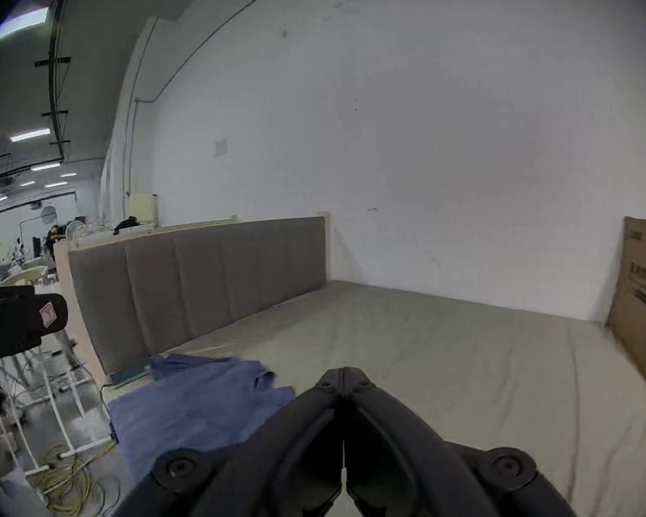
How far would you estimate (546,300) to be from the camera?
0.699 meters

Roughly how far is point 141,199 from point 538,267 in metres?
4.178

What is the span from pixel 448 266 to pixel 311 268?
0.655 meters

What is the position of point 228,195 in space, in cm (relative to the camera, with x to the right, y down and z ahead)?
(-77.5, -52.2, 181.2)

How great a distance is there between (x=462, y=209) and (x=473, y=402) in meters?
0.793

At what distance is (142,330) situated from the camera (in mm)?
540

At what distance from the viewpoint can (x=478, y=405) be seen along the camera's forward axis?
0.353 m

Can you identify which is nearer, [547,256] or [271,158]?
[547,256]

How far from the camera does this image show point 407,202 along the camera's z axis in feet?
3.387

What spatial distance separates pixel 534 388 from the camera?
1.121 ft

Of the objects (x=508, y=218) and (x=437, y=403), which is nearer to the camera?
(x=437, y=403)

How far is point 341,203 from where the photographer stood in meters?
1.235

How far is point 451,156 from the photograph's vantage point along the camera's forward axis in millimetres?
868

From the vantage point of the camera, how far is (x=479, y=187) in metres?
0.825

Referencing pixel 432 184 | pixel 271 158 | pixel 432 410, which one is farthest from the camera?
pixel 271 158

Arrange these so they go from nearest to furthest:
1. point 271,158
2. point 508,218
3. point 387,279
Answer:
point 508,218
point 387,279
point 271,158

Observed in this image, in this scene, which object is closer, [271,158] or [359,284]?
[359,284]

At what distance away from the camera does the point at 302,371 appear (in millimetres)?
533

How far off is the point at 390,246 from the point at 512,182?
645mm

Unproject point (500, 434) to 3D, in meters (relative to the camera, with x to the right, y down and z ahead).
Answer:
(0.322, 0.321, 0.265)

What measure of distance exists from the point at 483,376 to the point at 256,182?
166.5 cm

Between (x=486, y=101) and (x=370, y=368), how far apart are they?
114.5 centimetres

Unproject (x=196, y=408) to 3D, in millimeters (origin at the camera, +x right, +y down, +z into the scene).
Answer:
(-271, 305, 381)
